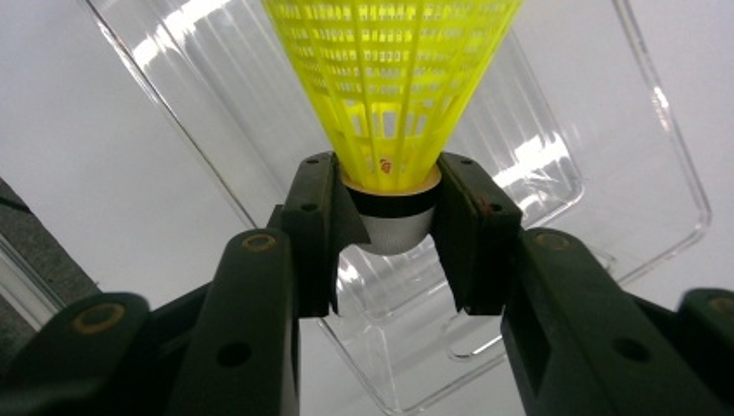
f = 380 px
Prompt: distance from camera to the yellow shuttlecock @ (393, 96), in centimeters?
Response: Roughly 7.6 cm.

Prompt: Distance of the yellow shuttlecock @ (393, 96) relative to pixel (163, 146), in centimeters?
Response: Roughly 16.5 cm in a straight line.

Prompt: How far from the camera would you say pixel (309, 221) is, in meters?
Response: 0.079 m, roughly.

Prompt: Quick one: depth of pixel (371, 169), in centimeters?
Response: The camera is 8.9 cm from pixel (371, 169).

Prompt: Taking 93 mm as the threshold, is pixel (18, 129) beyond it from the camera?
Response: yes

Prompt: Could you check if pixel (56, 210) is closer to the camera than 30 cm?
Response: yes

